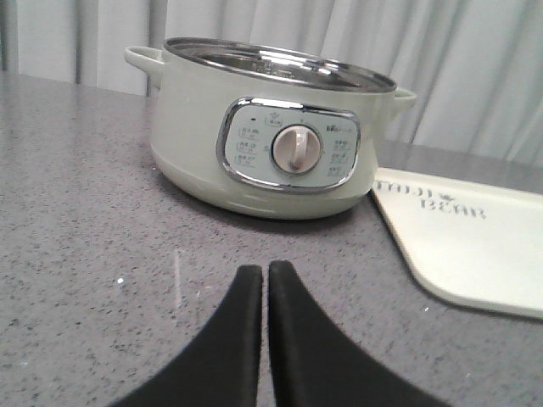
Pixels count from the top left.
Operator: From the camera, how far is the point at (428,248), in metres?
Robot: The camera is 0.394 metres from the point at (428,248).
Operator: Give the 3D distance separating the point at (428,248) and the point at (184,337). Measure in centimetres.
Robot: The distance is about 24.9 centimetres.
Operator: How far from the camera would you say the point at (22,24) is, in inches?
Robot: The point at (22,24) sits about 28.3 inches away.
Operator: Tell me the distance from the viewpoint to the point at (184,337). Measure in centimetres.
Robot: Somewhere near 25.2 centimetres.
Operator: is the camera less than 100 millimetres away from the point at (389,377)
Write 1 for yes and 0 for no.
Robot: 1
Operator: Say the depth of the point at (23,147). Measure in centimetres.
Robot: Roughly 46.2 centimetres.
